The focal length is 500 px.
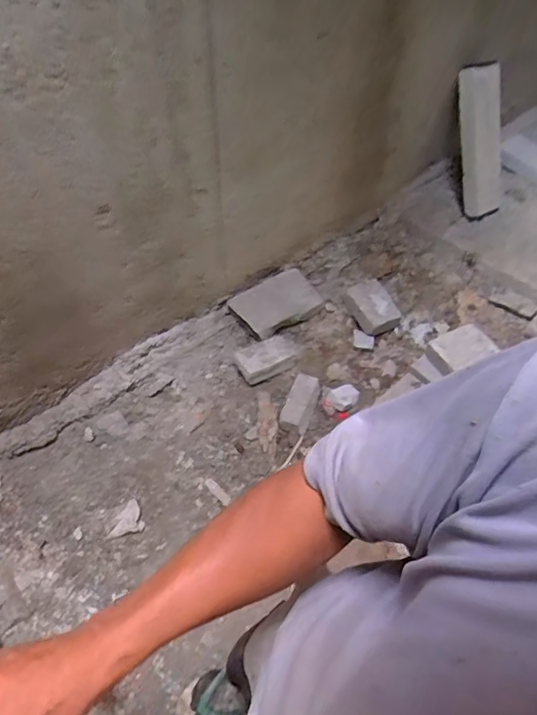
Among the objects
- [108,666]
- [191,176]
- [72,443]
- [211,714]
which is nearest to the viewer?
[108,666]

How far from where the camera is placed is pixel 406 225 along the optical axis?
82.10 inches

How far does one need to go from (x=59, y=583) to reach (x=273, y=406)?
2.541 ft

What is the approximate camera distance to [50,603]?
1259 millimetres

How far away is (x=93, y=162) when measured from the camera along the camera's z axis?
107.5 centimetres

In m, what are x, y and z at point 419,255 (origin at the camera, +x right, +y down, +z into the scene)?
(0.636, -0.431, 2.094)

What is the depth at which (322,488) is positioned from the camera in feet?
1.21

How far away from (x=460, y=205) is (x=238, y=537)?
7.063ft

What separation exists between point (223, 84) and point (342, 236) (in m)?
0.96

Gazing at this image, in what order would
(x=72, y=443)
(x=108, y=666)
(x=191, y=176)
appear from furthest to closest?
(x=72, y=443) > (x=191, y=176) > (x=108, y=666)

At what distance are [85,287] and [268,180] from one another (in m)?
0.73

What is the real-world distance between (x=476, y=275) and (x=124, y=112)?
4.960ft

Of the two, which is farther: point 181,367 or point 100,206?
point 181,367

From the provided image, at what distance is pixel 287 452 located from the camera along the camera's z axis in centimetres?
159.4

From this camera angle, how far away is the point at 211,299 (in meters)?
1.65

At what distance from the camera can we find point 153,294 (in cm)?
149.7

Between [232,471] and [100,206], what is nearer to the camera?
[100,206]

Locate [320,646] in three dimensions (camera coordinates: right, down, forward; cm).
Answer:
(4.1, 23.1, 39.6)

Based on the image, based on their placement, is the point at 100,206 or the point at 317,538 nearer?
the point at 317,538

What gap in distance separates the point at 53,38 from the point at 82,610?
127.2 centimetres

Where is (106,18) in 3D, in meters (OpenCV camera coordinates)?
(-0.299, -0.625, 0.915)

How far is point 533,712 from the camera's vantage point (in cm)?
17.9

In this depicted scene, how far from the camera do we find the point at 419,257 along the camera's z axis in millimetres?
2085
